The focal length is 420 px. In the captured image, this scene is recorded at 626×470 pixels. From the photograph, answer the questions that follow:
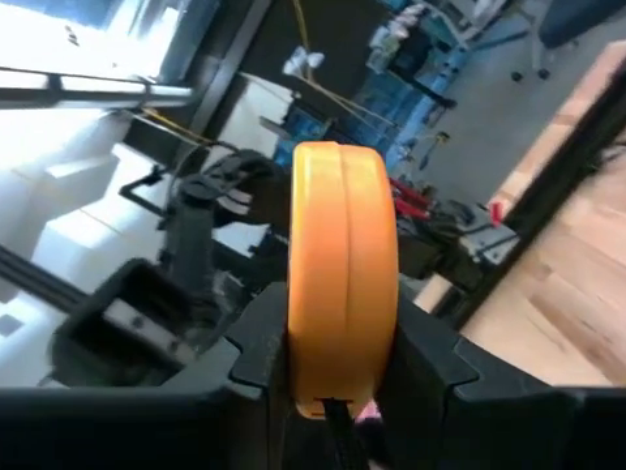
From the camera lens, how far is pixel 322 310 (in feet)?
0.262

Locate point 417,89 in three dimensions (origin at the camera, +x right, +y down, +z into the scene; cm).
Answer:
(97.7, -135.5, 396.8)

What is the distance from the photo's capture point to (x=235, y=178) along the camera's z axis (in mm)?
455

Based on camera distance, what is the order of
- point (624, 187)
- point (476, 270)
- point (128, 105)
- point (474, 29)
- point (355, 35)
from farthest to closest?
1. point (355, 35)
2. point (128, 105)
3. point (474, 29)
4. point (476, 270)
5. point (624, 187)

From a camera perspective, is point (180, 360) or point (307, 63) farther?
point (307, 63)

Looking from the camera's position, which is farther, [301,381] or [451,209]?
[451,209]

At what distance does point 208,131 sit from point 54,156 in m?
1.389

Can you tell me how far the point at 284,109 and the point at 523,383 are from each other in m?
4.225

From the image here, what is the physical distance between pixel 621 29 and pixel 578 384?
2.426 meters

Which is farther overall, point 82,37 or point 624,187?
point 82,37

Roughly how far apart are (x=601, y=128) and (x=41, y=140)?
3.776 meters

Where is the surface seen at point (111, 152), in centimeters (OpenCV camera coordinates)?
(-201.7, -83.0, 417.2)

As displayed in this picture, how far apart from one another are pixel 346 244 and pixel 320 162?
0.83 inches

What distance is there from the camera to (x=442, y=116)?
13.265 ft

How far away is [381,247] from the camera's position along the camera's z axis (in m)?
0.082

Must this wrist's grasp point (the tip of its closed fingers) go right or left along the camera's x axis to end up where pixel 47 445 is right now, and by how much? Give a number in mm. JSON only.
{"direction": "left", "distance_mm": 30}

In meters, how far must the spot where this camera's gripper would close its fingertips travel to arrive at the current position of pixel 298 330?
0.030

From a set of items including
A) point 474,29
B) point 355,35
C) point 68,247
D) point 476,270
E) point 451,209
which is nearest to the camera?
point 476,270

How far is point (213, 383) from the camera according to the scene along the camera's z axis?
0.059 meters

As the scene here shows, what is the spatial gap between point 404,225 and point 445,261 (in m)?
0.089

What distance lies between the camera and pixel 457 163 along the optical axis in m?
3.247

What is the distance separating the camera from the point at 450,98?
13.818 feet

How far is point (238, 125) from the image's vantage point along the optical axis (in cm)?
417.0

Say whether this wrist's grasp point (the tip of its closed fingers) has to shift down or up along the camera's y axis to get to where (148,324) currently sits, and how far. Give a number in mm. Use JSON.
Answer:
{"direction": "down", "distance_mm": 25}

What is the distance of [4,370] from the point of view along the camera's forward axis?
3.214 m

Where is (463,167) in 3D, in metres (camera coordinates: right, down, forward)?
(1.087, -0.486, 3.092)

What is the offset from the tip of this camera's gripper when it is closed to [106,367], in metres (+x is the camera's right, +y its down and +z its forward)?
(-0.095, 0.038, 0.067)
